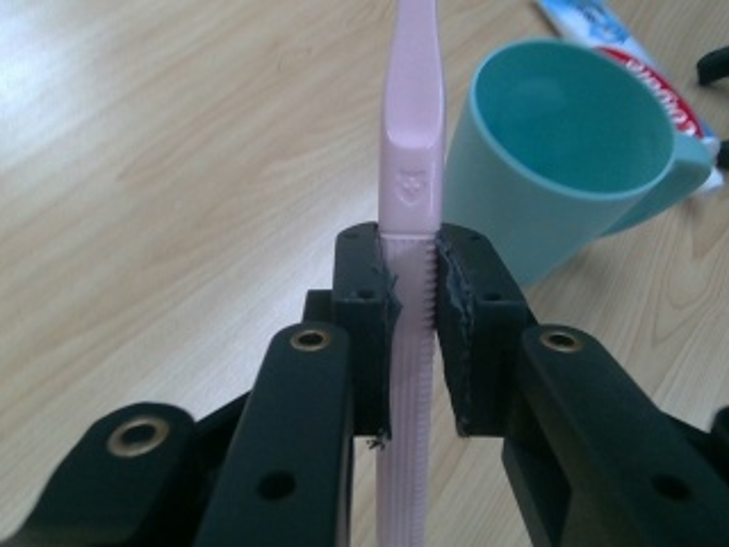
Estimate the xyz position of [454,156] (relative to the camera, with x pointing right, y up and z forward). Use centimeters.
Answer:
(3.9, 5.1, 21.4)

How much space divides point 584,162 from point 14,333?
0.290 m

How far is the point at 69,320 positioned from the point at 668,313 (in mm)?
319

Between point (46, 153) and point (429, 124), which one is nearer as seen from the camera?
point (429, 124)

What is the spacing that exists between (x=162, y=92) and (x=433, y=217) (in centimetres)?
27.7

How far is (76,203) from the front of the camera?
10.58 inches

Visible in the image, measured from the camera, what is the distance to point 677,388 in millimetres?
259

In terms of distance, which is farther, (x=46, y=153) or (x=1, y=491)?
(x=46, y=153)

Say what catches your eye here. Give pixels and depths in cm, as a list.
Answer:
- pink toothbrush (411,172): 8.9 cm

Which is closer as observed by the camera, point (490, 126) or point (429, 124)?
point (429, 124)

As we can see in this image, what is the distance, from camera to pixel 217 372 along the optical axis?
237mm

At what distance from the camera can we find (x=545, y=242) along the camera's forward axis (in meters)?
0.209

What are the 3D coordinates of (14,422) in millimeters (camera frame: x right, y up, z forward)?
(-153, -65, 219)

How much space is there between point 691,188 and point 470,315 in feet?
0.659

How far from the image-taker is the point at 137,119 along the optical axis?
29.8 centimetres

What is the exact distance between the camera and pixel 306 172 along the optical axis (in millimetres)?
294

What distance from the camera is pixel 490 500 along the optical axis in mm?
225

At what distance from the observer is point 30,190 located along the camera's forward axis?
269mm
